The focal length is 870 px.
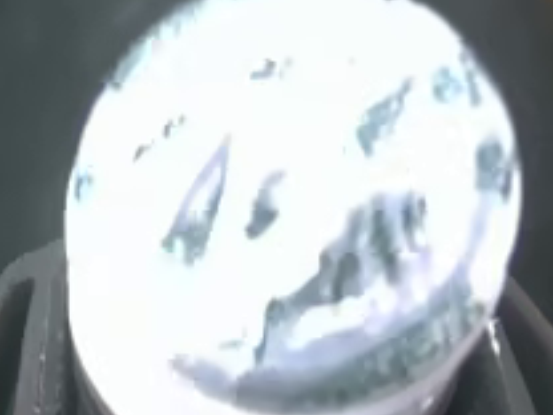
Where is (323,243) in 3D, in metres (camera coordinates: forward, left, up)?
(0.076, -0.004, -0.003)

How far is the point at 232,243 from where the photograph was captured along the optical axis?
76 mm

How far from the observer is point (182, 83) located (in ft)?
0.264

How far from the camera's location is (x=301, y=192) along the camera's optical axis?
7.7 cm

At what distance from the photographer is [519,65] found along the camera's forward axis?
0.724 feet

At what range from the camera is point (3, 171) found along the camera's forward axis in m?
0.203

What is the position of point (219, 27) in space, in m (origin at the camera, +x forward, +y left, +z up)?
(0.083, 0.006, 0.016)

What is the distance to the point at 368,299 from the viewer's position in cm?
7.6

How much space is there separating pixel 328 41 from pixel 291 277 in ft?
0.074

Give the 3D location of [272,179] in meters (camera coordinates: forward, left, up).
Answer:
(0.077, 0.001, 0.002)

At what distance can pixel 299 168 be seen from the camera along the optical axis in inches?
3.05

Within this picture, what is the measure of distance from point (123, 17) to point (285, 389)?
0.517 ft

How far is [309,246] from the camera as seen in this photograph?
76 millimetres

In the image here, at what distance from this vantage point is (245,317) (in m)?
0.075
